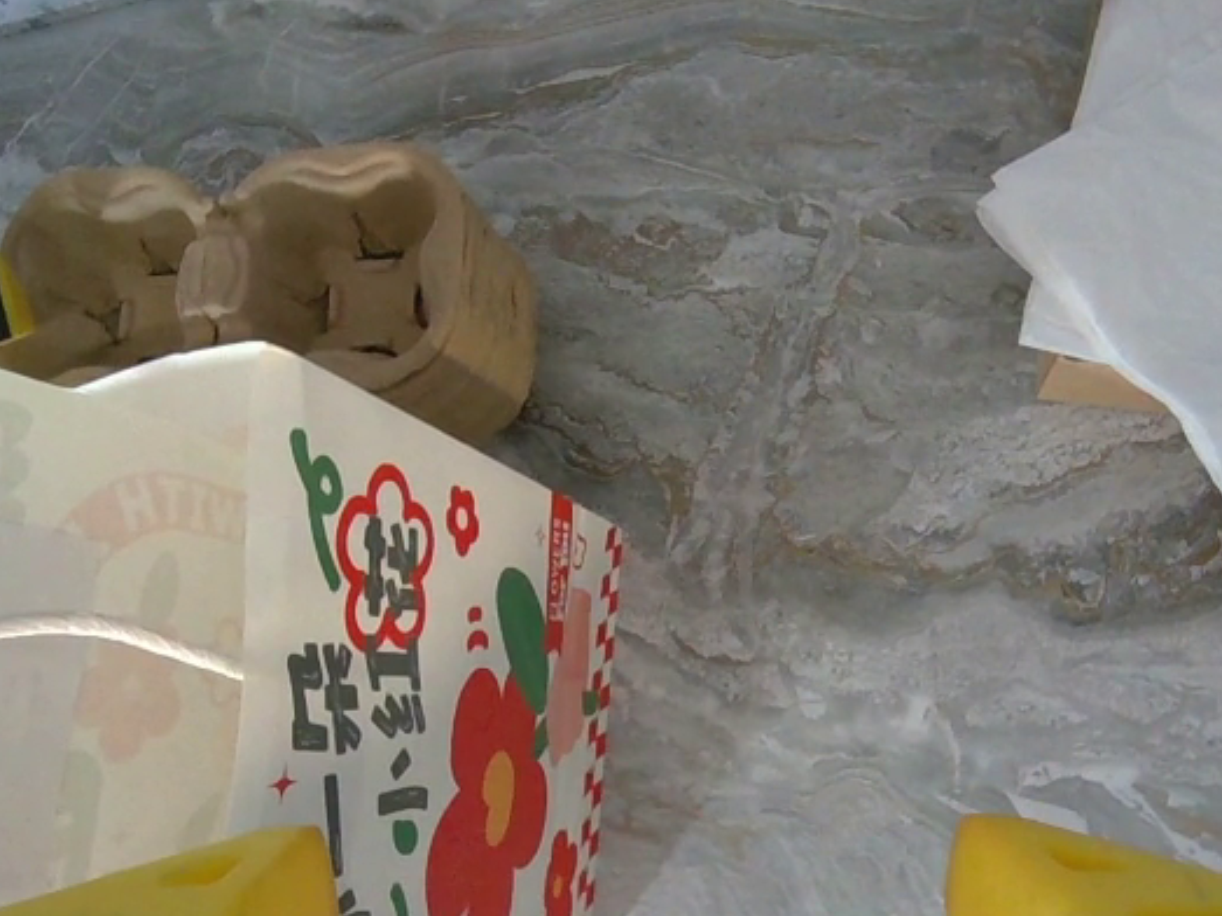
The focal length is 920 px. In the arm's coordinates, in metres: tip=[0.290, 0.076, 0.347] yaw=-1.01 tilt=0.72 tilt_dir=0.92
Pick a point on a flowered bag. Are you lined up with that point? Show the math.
Flowered bag: pixel (234, 662)
Spot straight below the gripper: (863, 757)
Error right in the image ≈ -0.106 m
Error up in the image ≈ 0.028 m
Image right, in the arm's axes = (cos(yaw), sin(yaw)) = (cos(-1.01), sin(-1.01)) = (0.532, -0.847)
Image up, in the arm's axes = (-sin(yaw), cos(yaw)) = (0.847, 0.532)
Move = error right × image right + error up × image up = -0.106 × (0.532, -0.847) + 0.028 × (0.847, 0.532) = (-0.033, 0.105) m
Goal = tip + move = (0.290, 0.076) + (-0.033, 0.105) = (0.257, 0.181) m
Distance to move = √((-0.033)² + 0.105²) = 0.110 m
Lined up (within 0.02 m)? 0.110 ≥ 0.02, so no
